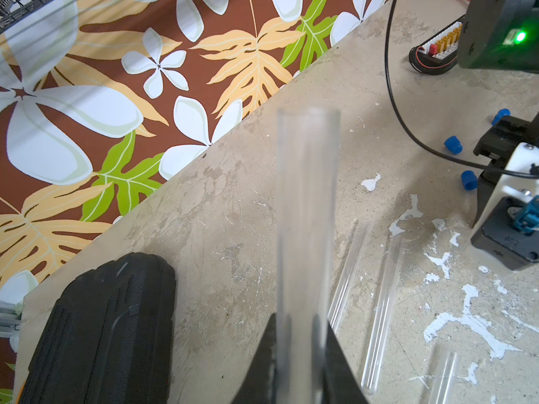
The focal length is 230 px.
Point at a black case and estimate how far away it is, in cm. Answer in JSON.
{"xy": [102, 354], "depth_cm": 23.5}
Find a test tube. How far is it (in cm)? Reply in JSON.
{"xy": [394, 260], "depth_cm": 26.7}
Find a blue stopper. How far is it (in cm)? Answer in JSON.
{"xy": [452, 143], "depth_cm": 30.8}
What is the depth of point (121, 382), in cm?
22.0
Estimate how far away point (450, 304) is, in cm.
23.0
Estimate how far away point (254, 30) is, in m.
0.45
